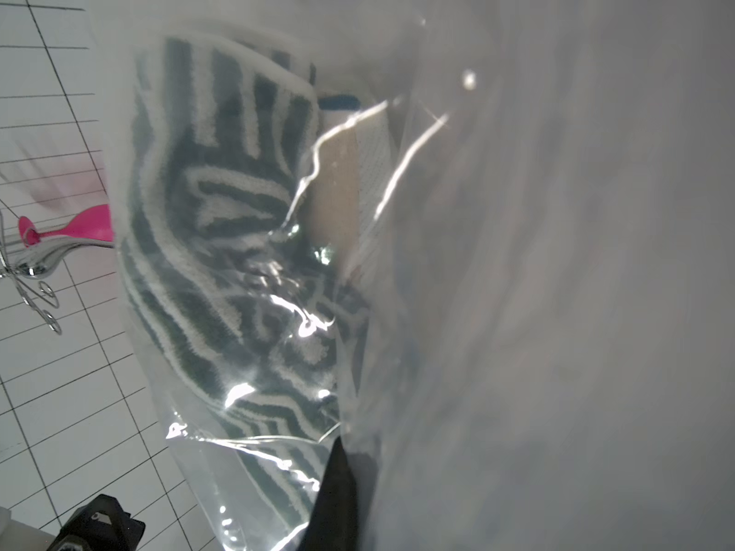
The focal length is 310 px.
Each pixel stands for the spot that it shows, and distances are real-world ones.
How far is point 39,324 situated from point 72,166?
34.9 cm

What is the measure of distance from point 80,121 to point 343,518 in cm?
70.1

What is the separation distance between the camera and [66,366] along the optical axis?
2.158 feet

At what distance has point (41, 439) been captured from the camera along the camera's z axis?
0.609 m

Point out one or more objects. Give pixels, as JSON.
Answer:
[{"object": "film", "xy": [547, 286]}]

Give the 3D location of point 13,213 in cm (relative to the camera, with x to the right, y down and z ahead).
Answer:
(-72.6, -11.8, 60.3)

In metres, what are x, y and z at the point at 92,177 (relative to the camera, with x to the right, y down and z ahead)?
(-0.571, -0.190, 0.617)

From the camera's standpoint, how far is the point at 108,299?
28.77 inches

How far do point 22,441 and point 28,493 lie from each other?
3.75 inches

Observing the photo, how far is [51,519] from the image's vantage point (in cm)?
58.6

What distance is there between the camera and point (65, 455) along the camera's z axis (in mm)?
620

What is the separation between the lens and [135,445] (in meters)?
0.682

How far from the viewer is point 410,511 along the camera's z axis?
105 mm

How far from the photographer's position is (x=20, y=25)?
34.9cm

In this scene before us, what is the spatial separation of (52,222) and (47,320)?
207 millimetres
